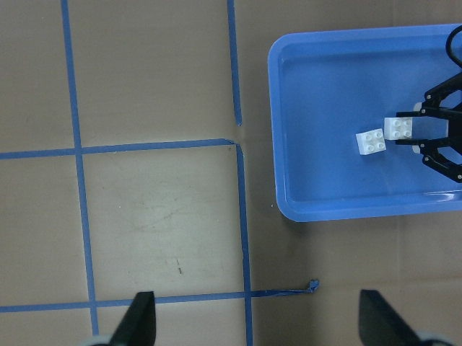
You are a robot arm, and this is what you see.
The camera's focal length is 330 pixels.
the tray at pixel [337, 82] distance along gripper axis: 35.5 cm
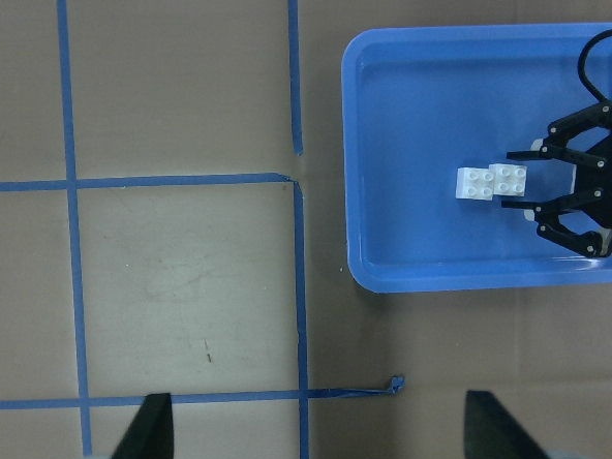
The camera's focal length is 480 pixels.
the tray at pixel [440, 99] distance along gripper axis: 36.7 cm
